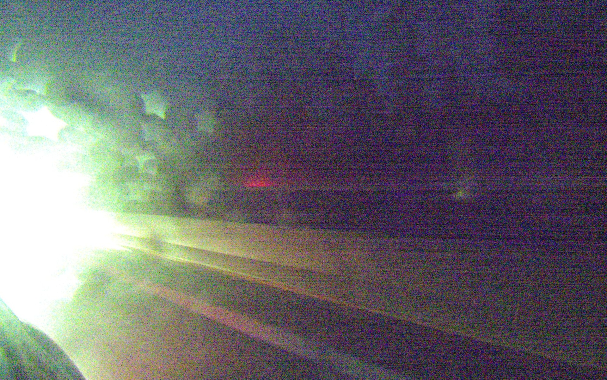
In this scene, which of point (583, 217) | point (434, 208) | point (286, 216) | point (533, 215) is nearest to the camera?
point (583, 217)

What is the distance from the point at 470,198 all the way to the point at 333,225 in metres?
2.05

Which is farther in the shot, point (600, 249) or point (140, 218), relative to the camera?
point (140, 218)

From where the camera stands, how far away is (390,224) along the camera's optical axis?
4.51m

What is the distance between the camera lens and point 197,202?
894cm

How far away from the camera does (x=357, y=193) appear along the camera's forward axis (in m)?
6.10

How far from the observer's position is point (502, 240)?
128 inches

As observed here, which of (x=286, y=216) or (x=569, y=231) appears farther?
(x=286, y=216)

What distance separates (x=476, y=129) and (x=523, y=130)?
15.7ft

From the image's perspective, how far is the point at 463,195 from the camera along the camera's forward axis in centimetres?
480

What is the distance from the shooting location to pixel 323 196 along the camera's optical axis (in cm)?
644

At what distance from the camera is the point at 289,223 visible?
545 cm

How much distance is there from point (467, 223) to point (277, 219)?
3064mm

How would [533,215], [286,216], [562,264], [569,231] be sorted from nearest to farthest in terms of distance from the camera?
[562,264] → [569,231] → [533,215] → [286,216]

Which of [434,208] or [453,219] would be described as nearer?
[453,219]

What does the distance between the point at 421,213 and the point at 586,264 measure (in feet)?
6.71

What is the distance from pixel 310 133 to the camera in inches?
1643

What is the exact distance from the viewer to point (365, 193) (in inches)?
236

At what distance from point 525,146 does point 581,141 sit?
4.01 m

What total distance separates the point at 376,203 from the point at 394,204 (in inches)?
12.6

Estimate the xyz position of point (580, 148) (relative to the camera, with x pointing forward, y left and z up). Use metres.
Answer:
(24.44, -21.84, 2.99)

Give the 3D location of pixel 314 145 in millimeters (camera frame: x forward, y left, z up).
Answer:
(42030, -2082, 5573)

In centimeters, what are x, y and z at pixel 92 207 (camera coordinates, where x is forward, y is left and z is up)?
(1209, 790, -68)
